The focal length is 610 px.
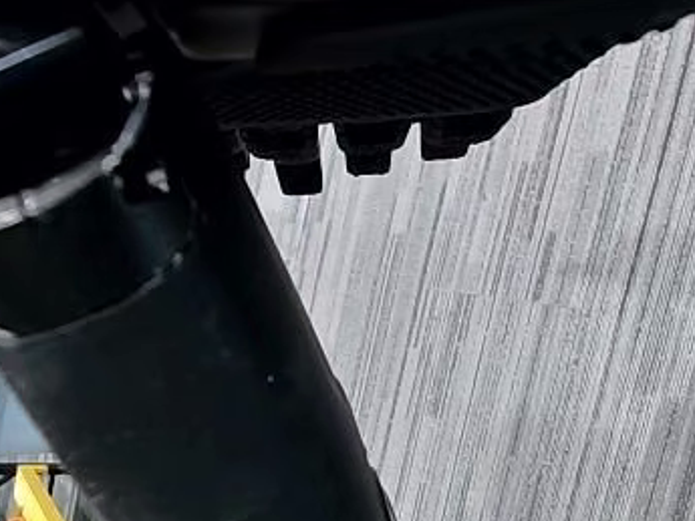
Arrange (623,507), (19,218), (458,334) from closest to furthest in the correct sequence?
(19,218) < (623,507) < (458,334)

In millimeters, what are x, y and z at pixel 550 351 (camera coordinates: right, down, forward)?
(248, 112, 751)

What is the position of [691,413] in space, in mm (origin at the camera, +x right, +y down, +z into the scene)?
(343, 154, 614)

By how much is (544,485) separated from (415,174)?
53.4cm

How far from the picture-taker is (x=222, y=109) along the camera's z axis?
7.6 centimetres

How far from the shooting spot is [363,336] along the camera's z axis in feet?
3.395

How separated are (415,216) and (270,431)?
950 millimetres

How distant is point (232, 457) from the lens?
0.065 m

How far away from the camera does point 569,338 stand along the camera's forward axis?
738mm

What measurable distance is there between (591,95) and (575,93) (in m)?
0.025

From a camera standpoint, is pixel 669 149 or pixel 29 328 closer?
pixel 29 328

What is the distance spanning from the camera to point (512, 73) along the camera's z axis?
0.073m

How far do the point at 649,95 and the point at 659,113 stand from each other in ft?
0.093

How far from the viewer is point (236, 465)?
66mm

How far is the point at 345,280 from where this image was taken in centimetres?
111.4

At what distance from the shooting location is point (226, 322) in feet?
0.204

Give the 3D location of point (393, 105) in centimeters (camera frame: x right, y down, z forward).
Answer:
(0.6, -1.9, 7.9)

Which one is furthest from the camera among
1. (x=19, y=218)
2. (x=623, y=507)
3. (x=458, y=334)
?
(x=458, y=334)

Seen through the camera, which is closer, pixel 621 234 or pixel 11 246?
pixel 11 246

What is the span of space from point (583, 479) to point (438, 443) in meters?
0.220

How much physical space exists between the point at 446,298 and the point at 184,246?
86.6 cm

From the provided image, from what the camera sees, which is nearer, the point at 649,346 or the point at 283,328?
the point at 283,328

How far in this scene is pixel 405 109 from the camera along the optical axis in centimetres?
8.0
